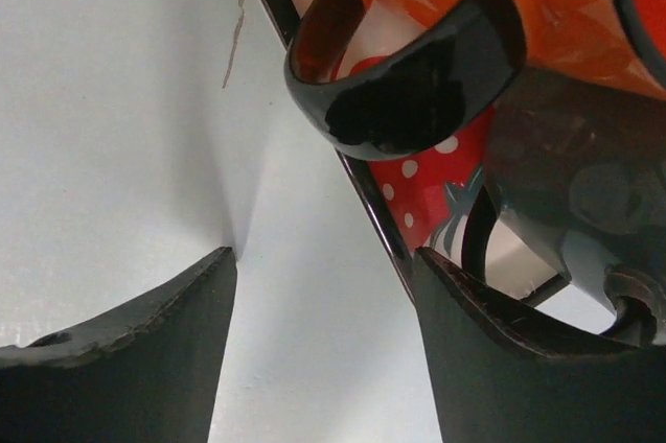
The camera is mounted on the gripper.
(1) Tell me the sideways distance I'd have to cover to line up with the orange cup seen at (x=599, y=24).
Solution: 3.5cm to the right
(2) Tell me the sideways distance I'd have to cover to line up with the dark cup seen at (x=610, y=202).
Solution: 6.7cm to the right
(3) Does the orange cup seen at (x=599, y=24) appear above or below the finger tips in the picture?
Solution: above
